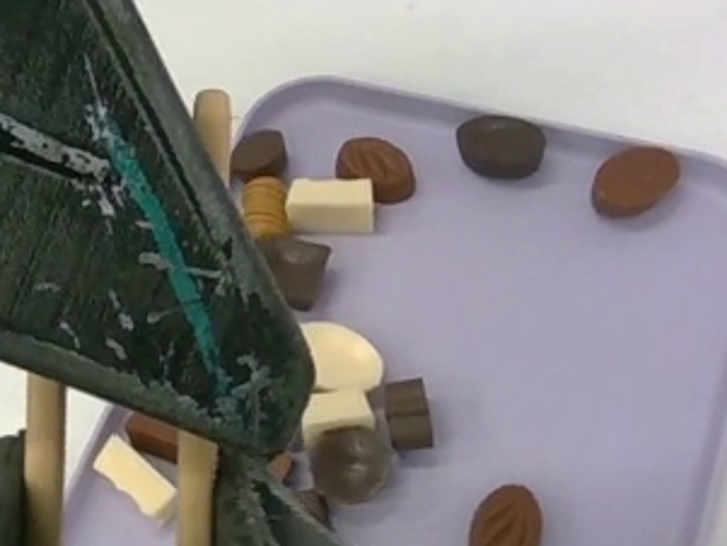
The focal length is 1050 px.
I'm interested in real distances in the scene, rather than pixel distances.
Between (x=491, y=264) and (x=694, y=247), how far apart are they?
77 millimetres

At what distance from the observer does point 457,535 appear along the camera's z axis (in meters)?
0.394

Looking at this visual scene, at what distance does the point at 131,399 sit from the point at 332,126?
38.5cm

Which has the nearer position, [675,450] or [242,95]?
[675,450]

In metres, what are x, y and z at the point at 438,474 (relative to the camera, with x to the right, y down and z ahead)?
(0.027, 0.076, 0.405)

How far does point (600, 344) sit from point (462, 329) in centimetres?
5.1

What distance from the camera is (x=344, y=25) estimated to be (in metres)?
0.519

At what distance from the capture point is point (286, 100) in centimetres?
49.1

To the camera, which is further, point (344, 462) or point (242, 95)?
point (242, 95)

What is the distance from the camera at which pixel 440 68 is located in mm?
503

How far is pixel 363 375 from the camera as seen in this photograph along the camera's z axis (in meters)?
0.408

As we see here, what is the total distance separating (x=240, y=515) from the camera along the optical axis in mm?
108

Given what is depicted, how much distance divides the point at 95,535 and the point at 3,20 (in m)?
0.319

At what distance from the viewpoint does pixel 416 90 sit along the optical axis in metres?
0.498

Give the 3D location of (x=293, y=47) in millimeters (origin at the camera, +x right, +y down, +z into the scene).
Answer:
(-35, -108, 514)

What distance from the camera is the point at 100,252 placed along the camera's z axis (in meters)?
0.110

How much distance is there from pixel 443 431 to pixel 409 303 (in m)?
0.057

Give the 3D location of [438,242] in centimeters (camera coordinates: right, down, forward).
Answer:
(2.9, -1.2, 45.5)

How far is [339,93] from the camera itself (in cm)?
49.1

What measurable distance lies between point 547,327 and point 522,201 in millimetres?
59
